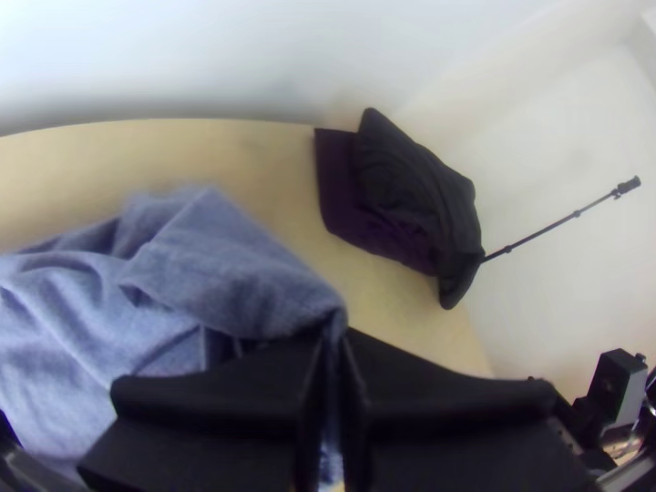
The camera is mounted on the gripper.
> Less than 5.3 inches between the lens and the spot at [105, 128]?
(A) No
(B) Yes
(A) No
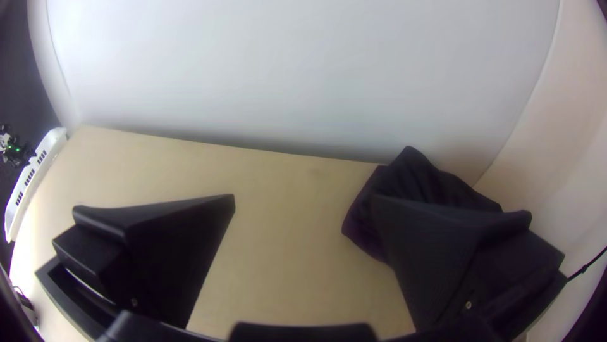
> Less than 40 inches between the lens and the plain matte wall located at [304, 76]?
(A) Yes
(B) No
(A) Yes
